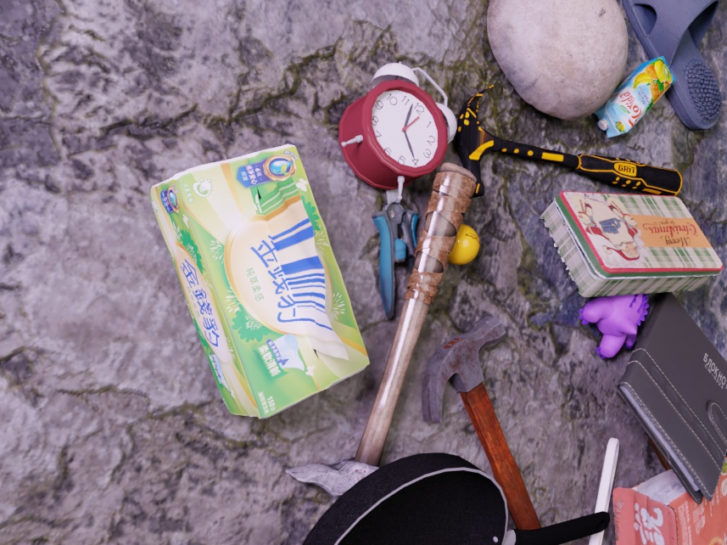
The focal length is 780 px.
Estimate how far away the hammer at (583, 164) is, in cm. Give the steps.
Edge pixels: (469, 98), (678, 194)
Physical size parallel to the image plane ≈ 25.8 cm
Size in pixels = sqrt((678 - 469)^2 + (194 - 98)^2) = 230 px
Depth = focal length * physical size / size in pixels = 780 * 25.8 / 230 = 87.5 cm
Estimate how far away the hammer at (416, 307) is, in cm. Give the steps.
Edge pixels: (474, 176), (319, 487)
Physical size parallel to the image plane ≈ 31.0 cm
Size in pixels = sqrt((474 - 319)^2 + (487 - 176)^2) = 347 px
Depth = focal length * physical size / size in pixels = 780 * 31.0 / 347 = 69.7 cm
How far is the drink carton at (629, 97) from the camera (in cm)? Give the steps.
Edge pixels: (664, 60), (601, 129)
Physical size parallel to the image plane ≈ 11.3 cm
Size in pixels = sqrt((664 - 601)^2 + (129 - 60)^2) = 93 px
Depth = focal length * physical size / size in pixels = 780 * 11.3 / 93 = 94.8 cm
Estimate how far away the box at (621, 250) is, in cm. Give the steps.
Edge pixels: (541, 215), (723, 269)
Physical size parallel to the image plane ≈ 21.1 cm
Size in pixels = sqrt((723 - 541)^2 + (269 - 215)^2) = 190 px
Depth = focal length * physical size / size in pixels = 780 * 21.1 / 190 = 86.6 cm
